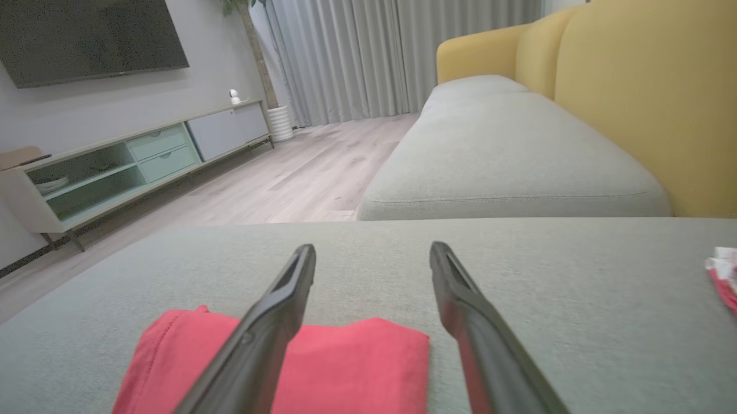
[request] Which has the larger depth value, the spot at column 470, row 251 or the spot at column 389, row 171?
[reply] the spot at column 389, row 171
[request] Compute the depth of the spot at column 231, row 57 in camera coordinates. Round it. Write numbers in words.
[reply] three hundred centimetres
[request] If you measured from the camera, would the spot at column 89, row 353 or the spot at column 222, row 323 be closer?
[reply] the spot at column 222, row 323
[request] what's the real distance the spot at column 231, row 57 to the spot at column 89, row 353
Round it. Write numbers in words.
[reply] three hundred forty centimetres
